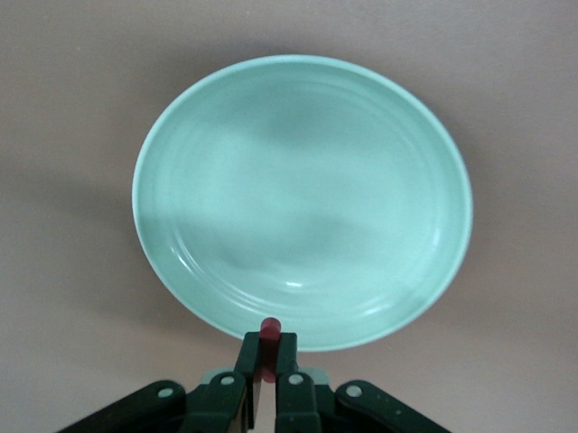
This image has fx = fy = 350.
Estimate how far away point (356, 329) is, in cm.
25.0
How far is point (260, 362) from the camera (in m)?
0.150
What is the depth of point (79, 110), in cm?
20.8
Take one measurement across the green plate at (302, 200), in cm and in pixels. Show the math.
Physical size ~ 19.0 cm
Edge pixels: (134, 169), (469, 234)
Size in pixels = sqrt((469 - 134)**2 + (234 - 169)**2) = 341 px
